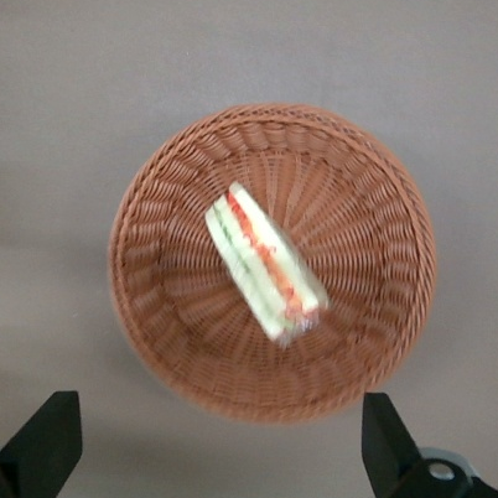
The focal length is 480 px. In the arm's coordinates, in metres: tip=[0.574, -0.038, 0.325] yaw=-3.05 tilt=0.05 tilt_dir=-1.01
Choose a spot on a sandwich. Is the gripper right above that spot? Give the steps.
Sandwich: at (264, 264)
Going straight down, the gripper lands at: (251, 278)
Gap right in the picture ≈ 0.011 m
Gap up in the picture ≈ 0.010 m
Picture right, in the arm's axes = (cos(yaw), sin(yaw)) = (cos(-3.05), sin(-3.05)) = (-0.996, -0.091)
Picture up, in the arm's axes = (-sin(yaw), cos(yaw)) = (0.091, -0.996)
Move = gap right * picture right + gap up * picture up = 0.011 * (-0.996, -0.091) + 0.010 * (0.091, -0.996) = (-0.010, -0.011) m
New position = tip + move = (0.574, -0.038) + (-0.010, -0.011) = (0.564, -0.049) m
Distance to move = sqrt((-0.010)^2 + (-0.011)^2) = 0.015 m
Lined up (within 0.02 m)? 0.015 < 0.02, so yes
